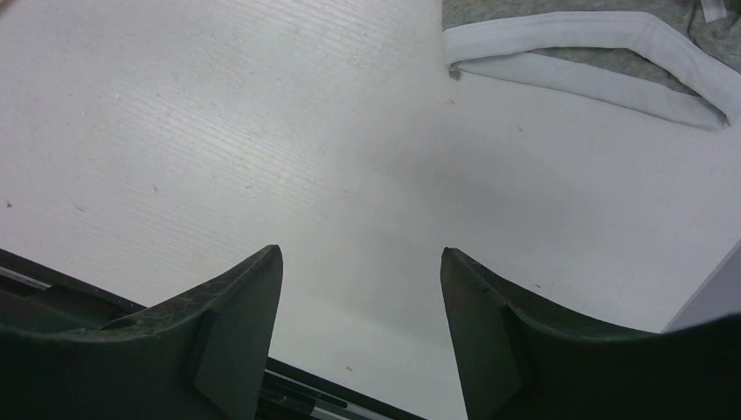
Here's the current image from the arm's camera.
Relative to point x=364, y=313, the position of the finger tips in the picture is higher.
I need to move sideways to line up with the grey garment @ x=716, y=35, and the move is 19 cm right.
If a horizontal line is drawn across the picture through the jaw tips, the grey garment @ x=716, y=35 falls above it.
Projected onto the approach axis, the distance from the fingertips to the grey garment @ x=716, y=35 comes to 12 cm.
